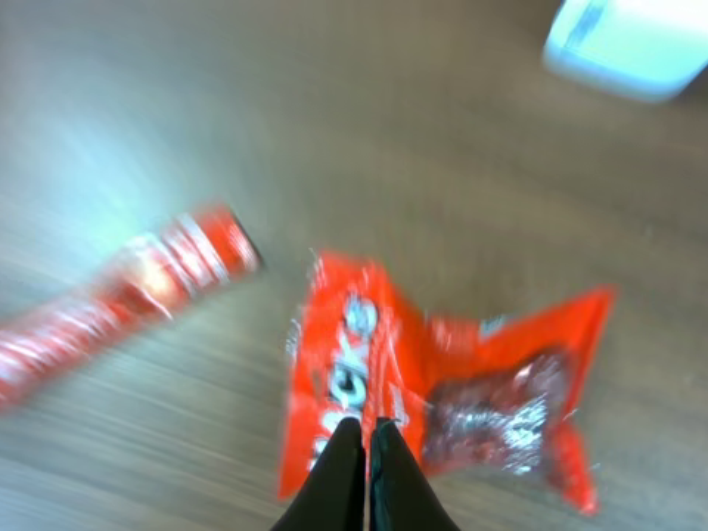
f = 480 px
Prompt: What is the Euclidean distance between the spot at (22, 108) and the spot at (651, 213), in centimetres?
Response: ~37.9 cm.

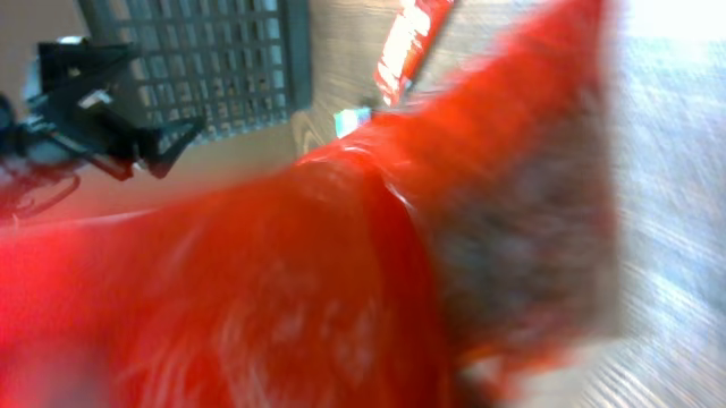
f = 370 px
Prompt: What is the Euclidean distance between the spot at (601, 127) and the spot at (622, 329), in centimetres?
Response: ~8.4 cm.

